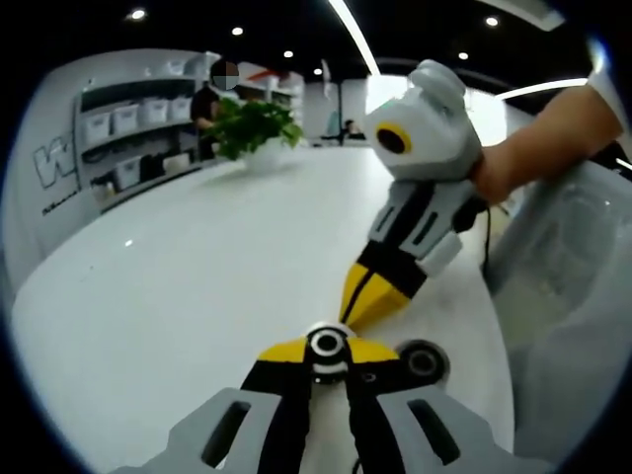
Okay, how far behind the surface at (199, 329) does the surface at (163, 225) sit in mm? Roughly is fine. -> 200
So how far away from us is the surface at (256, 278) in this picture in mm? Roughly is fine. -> 211
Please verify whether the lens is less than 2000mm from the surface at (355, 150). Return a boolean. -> true
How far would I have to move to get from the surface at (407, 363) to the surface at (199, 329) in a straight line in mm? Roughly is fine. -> 164
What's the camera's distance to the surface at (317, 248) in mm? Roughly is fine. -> 261
